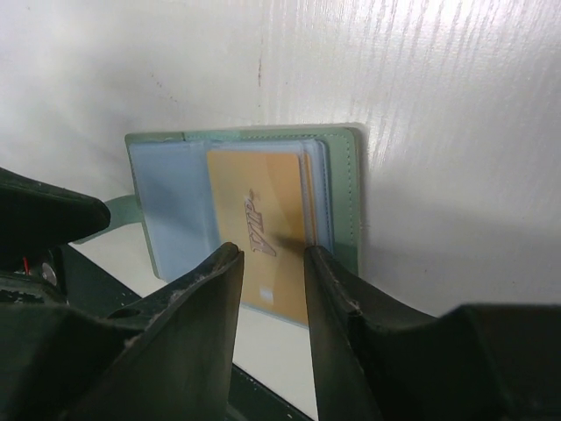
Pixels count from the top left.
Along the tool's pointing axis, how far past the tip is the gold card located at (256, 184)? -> about 3.0 cm
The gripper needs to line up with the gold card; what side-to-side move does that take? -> 0.8 cm left
